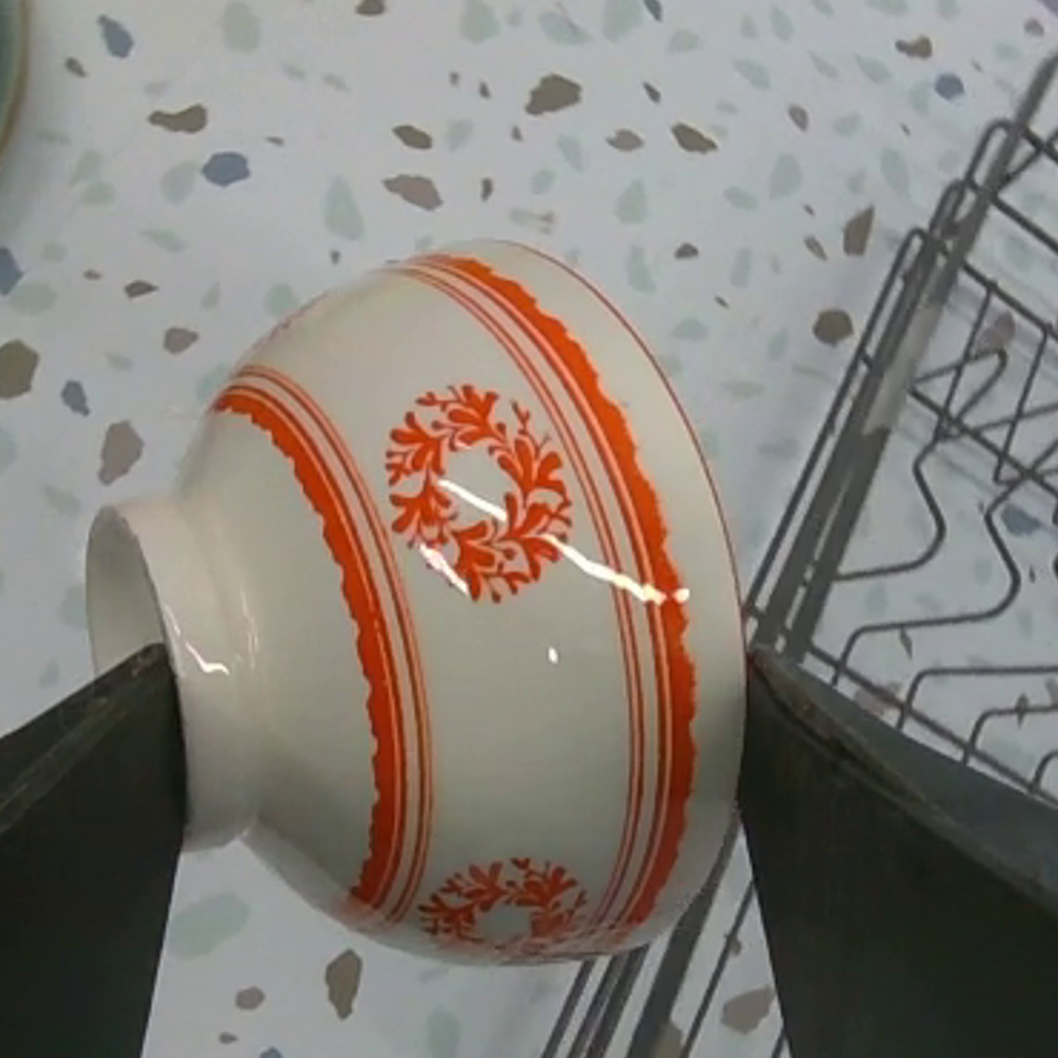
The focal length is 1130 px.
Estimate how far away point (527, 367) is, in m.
0.140
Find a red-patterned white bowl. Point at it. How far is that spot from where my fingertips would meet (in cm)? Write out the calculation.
Where the fingertips would meet: pixel (461, 667), depth ≈ 14.9 cm
Red-patterned white bowl: pixel (450, 601), depth ≈ 12.9 cm
Ahead = object depth − fingertip depth = 12.9 − 14.9 = -2.0 cm
Right of the fingertips ≈ -0.1 cm
Down from the fingertips ≈ -1.0 cm
Total distance = √(ahead² + right² + down²) = √((-2.0)² + (-0.1)² + (-1.0)²) = 2.2 cm
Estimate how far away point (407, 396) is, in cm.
13.8
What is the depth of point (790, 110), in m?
0.455
